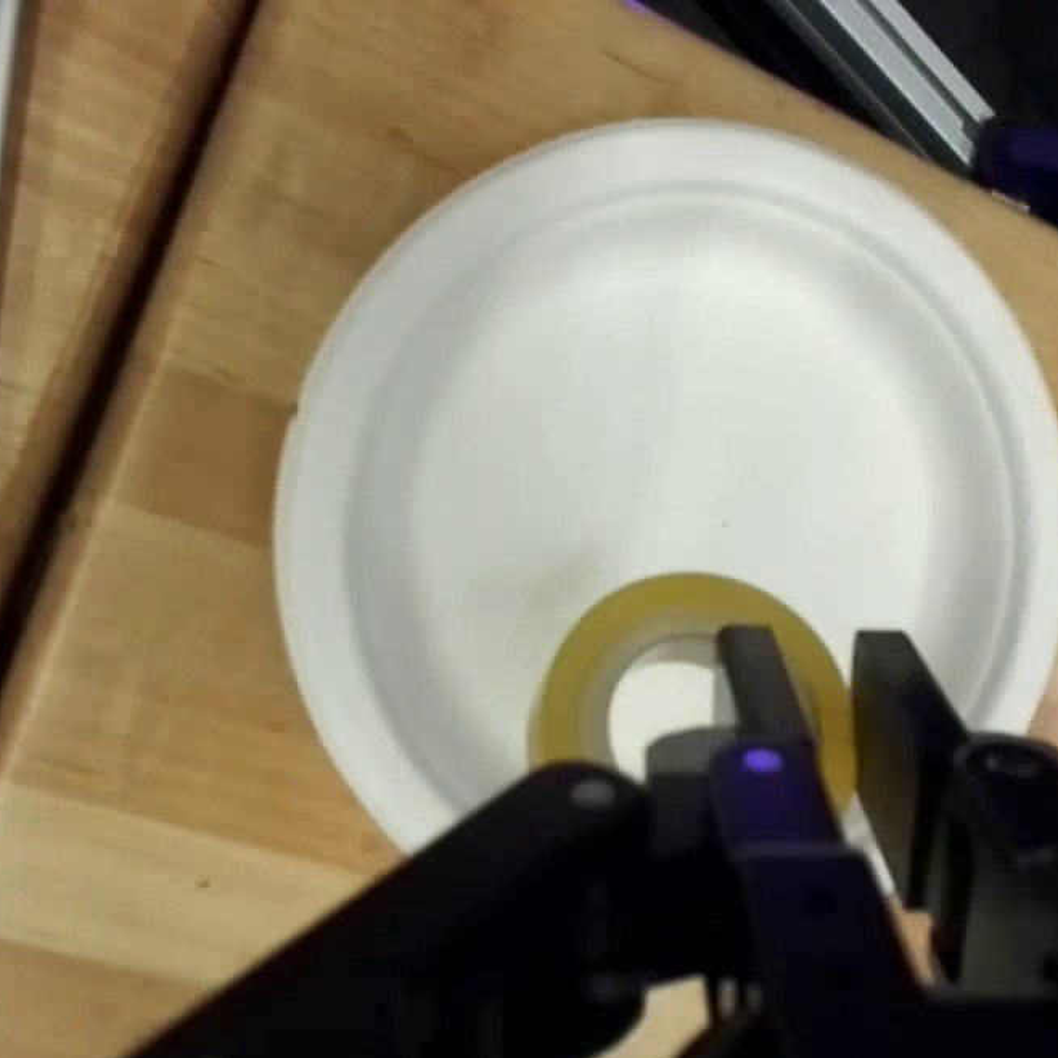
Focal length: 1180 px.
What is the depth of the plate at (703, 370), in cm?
22.5
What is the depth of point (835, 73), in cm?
45.7
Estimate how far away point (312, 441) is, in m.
0.20
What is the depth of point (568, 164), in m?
0.20
